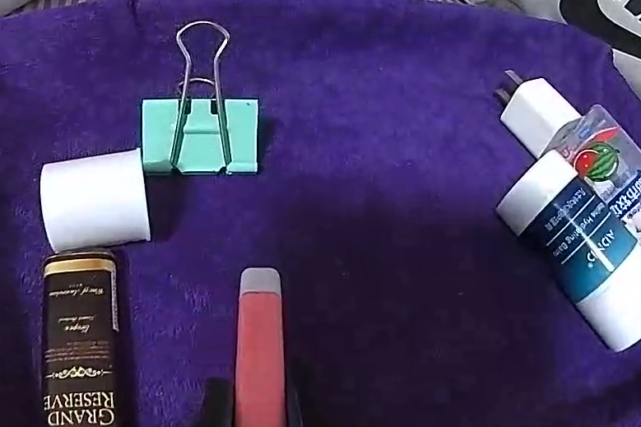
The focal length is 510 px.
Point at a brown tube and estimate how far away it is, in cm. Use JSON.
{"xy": [83, 412], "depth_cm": 12.3}
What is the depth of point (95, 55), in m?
0.18
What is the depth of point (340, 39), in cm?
21.0
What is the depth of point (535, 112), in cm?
19.8
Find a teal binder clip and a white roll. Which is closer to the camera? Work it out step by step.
Teal binder clip: at (188, 133), depth ≈ 17.2 cm
White roll: at (92, 201), depth ≈ 14.0 cm
Comparison: 14.0 < 17.2
Answer: white roll
